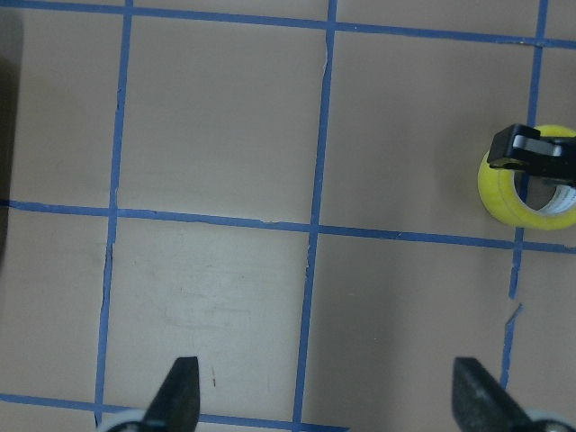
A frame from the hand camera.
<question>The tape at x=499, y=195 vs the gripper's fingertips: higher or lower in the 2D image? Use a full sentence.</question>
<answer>In the 2D image, the tape at x=499, y=195 appears higher than the gripper's fingertips.</answer>
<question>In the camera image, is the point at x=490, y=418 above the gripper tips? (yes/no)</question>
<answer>No.</answer>
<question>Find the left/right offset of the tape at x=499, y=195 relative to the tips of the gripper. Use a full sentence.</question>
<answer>To be in line with the tape at x=499, y=195, the fingertips should slide 20.9 cm right.</answer>
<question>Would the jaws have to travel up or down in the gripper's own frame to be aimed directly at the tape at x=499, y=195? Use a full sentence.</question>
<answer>In the tool frame, pointing straight at the tape at x=499, y=195 requires the gripper to move up.</answer>
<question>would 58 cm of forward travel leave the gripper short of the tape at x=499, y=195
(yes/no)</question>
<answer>no</answer>
